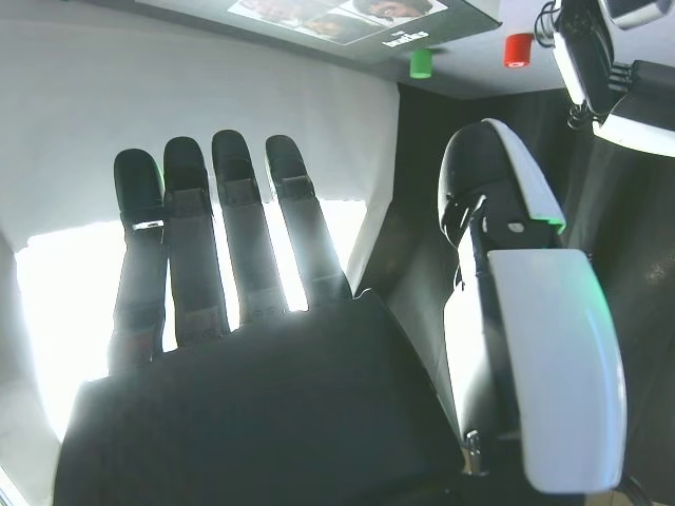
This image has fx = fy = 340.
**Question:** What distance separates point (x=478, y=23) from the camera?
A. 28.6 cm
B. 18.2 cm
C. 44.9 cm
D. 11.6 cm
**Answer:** A

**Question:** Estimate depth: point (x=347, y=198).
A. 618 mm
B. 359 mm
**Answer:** A

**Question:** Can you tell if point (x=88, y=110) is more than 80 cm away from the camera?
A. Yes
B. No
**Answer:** B

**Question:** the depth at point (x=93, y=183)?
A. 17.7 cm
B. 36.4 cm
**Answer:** B

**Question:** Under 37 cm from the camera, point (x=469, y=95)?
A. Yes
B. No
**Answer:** B

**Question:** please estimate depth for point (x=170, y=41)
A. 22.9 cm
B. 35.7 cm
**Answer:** B

